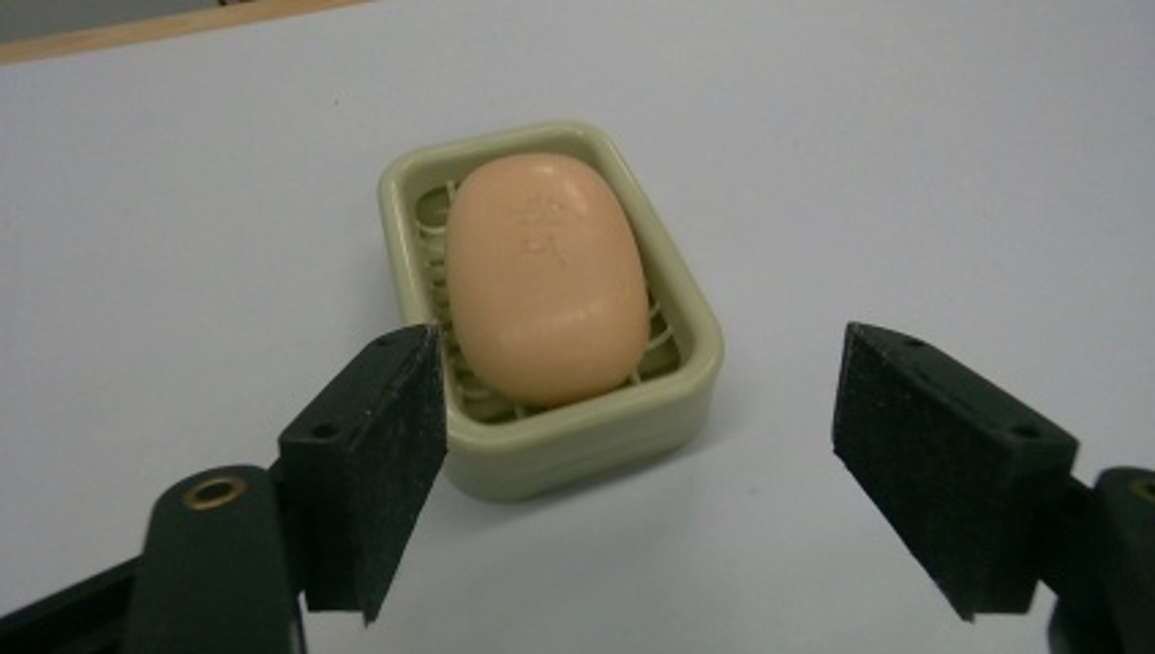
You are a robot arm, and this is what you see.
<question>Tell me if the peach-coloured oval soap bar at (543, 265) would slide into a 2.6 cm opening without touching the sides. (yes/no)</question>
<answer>no</answer>
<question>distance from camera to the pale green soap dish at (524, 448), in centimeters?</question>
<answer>14.9 cm</answer>
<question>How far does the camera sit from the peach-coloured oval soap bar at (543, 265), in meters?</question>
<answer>0.163 m</answer>
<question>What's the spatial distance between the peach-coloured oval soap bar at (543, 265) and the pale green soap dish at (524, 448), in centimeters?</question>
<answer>4.9 cm</answer>
